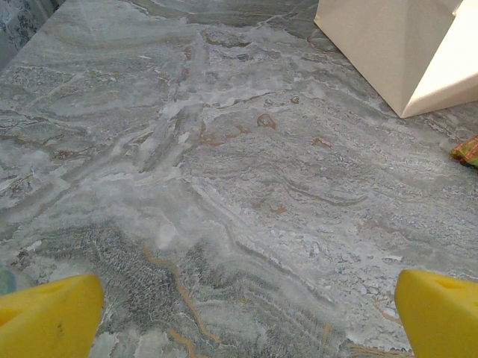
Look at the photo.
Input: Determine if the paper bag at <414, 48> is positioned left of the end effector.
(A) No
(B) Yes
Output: (A)
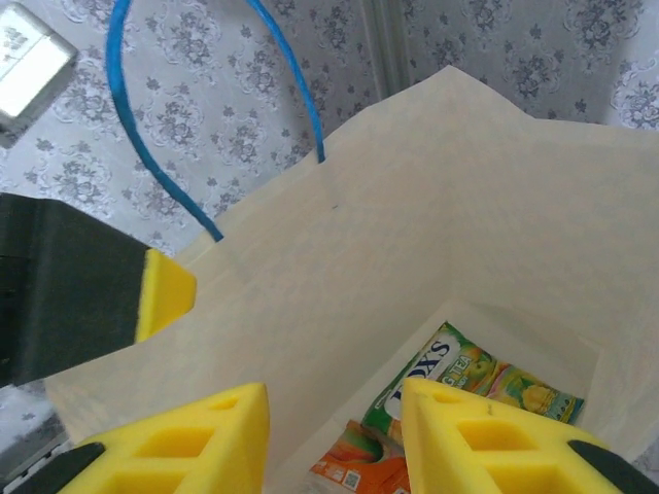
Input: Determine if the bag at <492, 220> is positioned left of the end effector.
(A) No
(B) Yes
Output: (A)
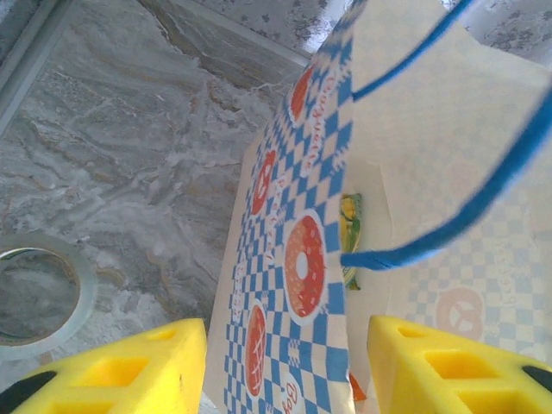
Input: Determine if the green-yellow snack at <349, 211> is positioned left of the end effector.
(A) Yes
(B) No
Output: (B)
